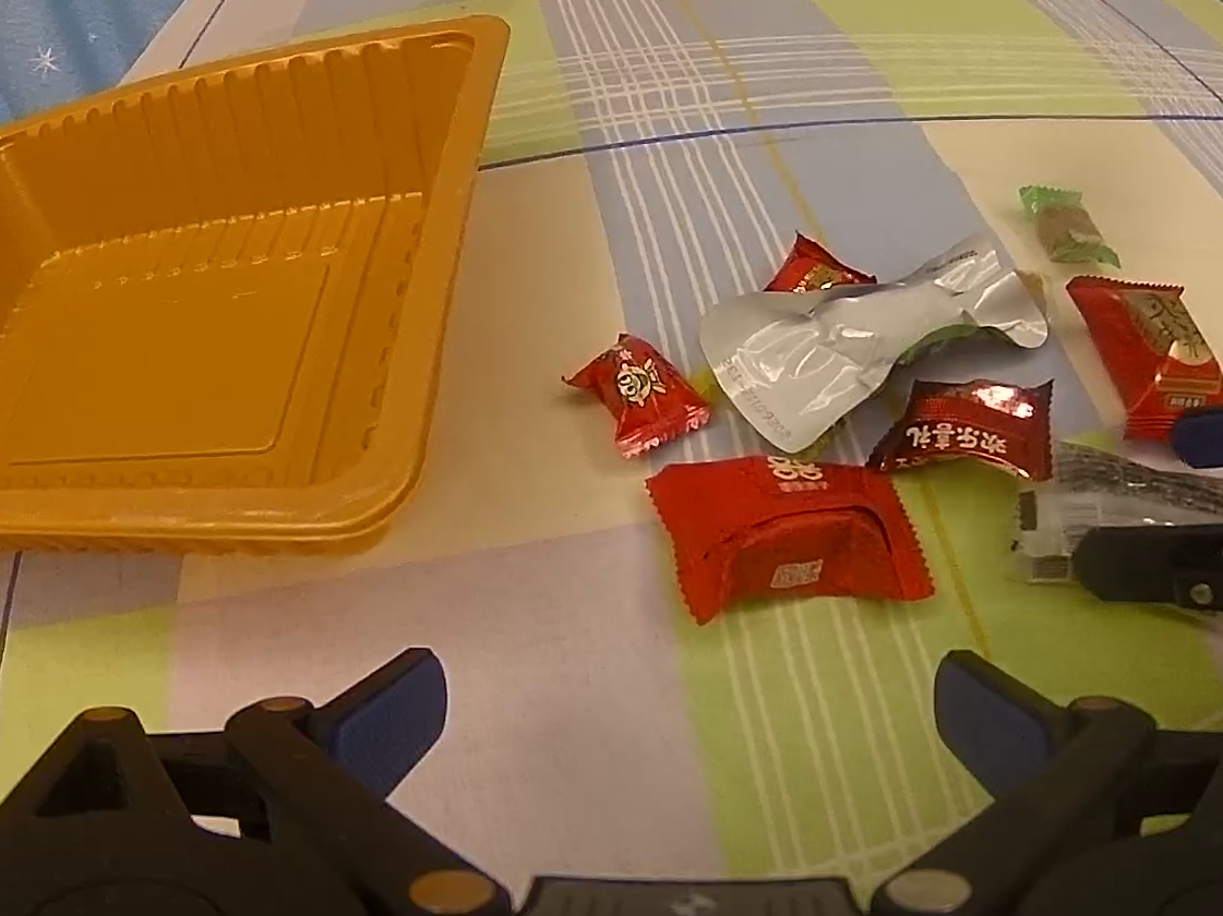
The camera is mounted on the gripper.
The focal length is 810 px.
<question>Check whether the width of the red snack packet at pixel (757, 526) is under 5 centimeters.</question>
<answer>yes</answer>
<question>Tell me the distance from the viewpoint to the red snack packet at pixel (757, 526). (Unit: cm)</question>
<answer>Close to 19.2 centimeters.</answer>
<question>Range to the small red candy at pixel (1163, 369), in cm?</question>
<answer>Close to 22.1 centimeters.</answer>
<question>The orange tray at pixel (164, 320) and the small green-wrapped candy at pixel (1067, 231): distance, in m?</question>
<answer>I get 0.348 meters.</answer>
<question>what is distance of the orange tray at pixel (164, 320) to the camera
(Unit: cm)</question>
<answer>Around 26.2 centimeters.</answer>
